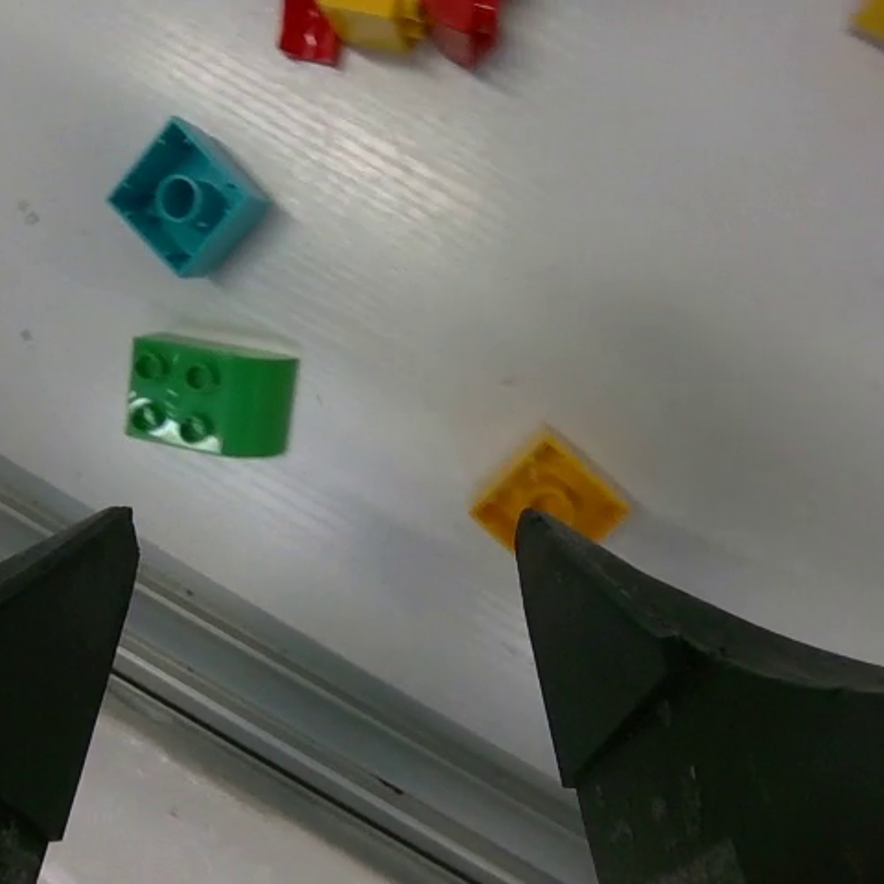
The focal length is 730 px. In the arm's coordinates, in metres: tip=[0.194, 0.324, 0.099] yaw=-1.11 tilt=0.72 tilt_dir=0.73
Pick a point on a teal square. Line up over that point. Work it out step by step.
Teal square: pixel (185, 194)
Where the gripper would land: (394, 451)
Offset right in the image ≈ -0.058 m
Offset up in the image ≈ 0.077 m
Image right, in the arm's axes = (cos(yaw), sin(yaw)) = (cos(-1.11), sin(-1.11)) = (0.445, -0.896)
Image up, in the arm's axes = (-sin(yaw), cos(yaw)) = (0.896, 0.445)
Move = offset right × image right + offset up × image up = -0.058 × (0.445, -0.896) + 0.077 × (0.896, 0.445) = (0.043, 0.086) m
Target = tip + move = (0.194, 0.324) + (0.043, 0.086) = (0.237, 0.410) m
Distance to move = √(0.043² + 0.086²) = 0.096 m
Already lined up (within 0.02 m)? 0.096 ≥ 0.02, so no
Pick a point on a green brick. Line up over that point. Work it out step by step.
Green brick: pixel (210, 395)
Where the gripper would land: (394, 451)
Offset right in the image ≈ -0.051 m
Offset up in the image ≈ 0.019 m
Image right, in the arm's axes = (cos(yaw), sin(yaw)) = (cos(-1.11), sin(-1.11)) = (0.445, -0.896)
Image up, in the arm's axes = (-sin(yaw), cos(yaw)) = (0.896, 0.445)
Move = offset right × image right + offset up × image up = -0.051 × (0.445, -0.896) + 0.019 × (0.896, 0.445) = (-0.006, 0.054) m
Target = tip + move = (0.194, 0.324) + (-0.006, 0.054) = (0.188, 0.378) m
Distance to move = √((-0.006)² + 0.054²) = 0.054 m
Already lined up (within 0.02 m)? 0.054 ≥ 0.02, so no
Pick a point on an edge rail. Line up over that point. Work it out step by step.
Edge rail: pixel (301, 684)
Where the gripper would land: (394, 451)
Offset right in the image ≈ -0.033 m
Offset up in the image ≈ -0.086 m
Image right, in the arm's axes = (cos(yaw), sin(yaw)) = (cos(-1.11), sin(-1.11)) = (0.445, -0.896)
Image up, in the arm's axes = (-sin(yaw), cos(yaw)) = (0.896, 0.445)
Move = offset right × image right + offset up × image up = -0.033 × (0.445, -0.896) + (-0.086) × (0.896, 0.445) = (-0.092, -0.009) m
Target = tip + move = (0.194, 0.324) + (-0.092, -0.009) = (0.102, 0.315) m
Distance to move = √((-0.092)² + (-0.009)²) = 0.092 m
Already lined up (within 0.02 m)? 0.092 ≥ 0.02, so no
